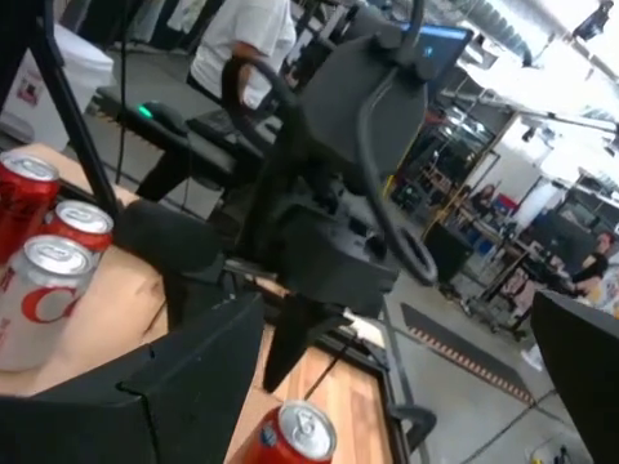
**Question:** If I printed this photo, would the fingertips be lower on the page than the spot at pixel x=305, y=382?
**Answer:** no

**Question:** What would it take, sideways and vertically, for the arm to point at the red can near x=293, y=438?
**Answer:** 6.3 centimeters to the left; 19.6 centimeters down

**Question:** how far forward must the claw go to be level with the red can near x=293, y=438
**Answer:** 14.0 centimeters

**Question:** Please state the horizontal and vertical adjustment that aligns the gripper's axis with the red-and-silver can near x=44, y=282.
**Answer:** 28.7 centimeters to the left; 10.9 centimeters down

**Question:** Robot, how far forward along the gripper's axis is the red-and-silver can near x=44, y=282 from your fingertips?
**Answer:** 22.4 centimeters

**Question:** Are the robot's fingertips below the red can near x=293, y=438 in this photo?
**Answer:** no

